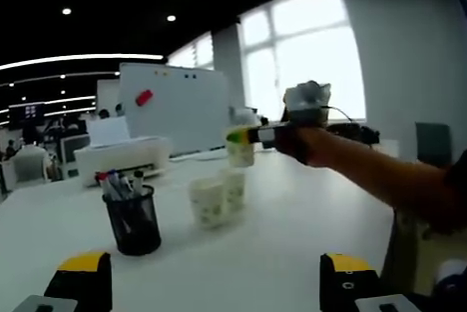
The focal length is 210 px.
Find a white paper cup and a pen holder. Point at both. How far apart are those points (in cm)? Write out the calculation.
White paper cup: at (205, 192), depth ~ 36.2 cm
Pen holder: at (134, 218), depth ~ 29.5 cm
Gap across the image ~ 11.1 cm
Depth gap = 36.2 - 29.5 = 6.7 cm
Straight-line distance = sqrt(gap across the image**2 + depth gap**2) = sqrt(11.1**2 + 6.7**2) = 13.0 cm
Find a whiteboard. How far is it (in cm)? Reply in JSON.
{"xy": [187, 108], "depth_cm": 140.7}
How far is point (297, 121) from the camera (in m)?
0.353
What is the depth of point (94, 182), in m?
0.762
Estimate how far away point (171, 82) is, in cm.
131.3
